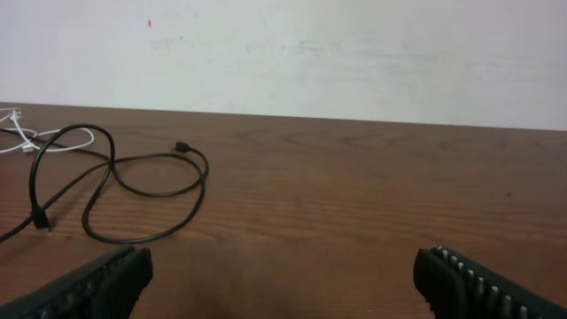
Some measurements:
how much to nudge the hand left or right for the small plug at pixel 182,146
That's 168 millimetres to the left.

Along the gripper's pointing direction, would the small plug at pixel 182,146 lie beyond a 200 millimetres advance? True or false?
true

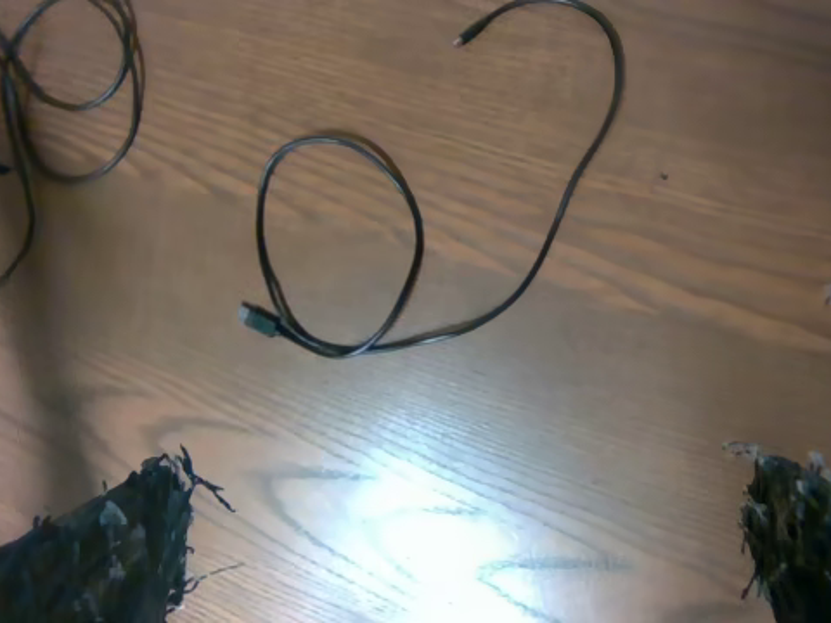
how much to nudge the hand left or right for the small plug at pixel 260,321
That's 161 millimetres to the left.

Along the gripper's pointing direction, would the small plug at pixel 260,321 lie beyond a 500 millimetres advance? True or false?
false

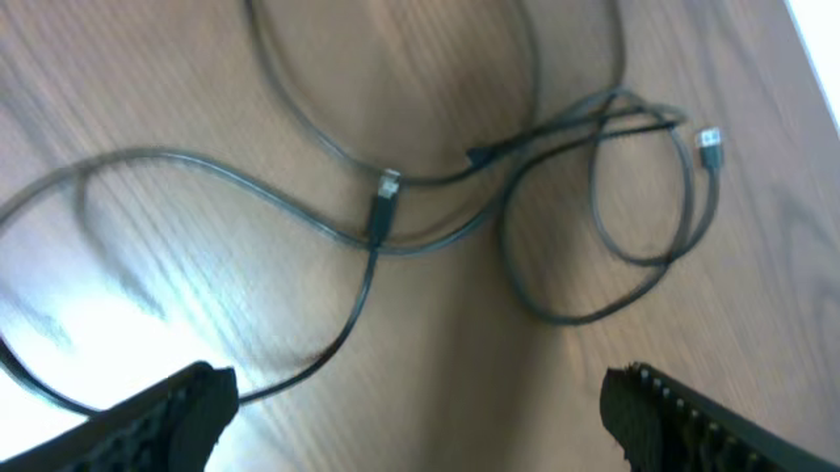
how much to nudge the hand left or right for the small plug at pixel 710,144
That's 231 millimetres to the right.

Along the gripper's pointing direction, would the small plug at pixel 710,144 lie beyond a 100 millimetres advance? True or false?
true

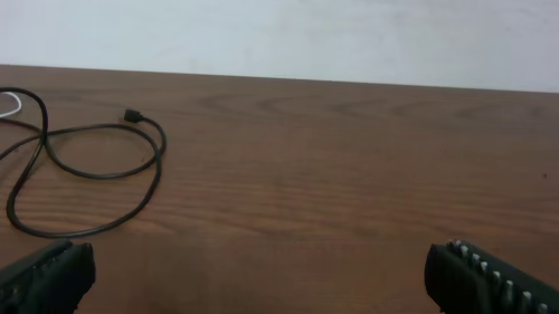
how much to nudge the hand left or right for the small plug at pixel 132,115
That's 168 millimetres to the left.

Along the gripper's pointing direction, would the small plug at pixel 132,115 lie beyond a 670 millimetres advance? True or false?
false

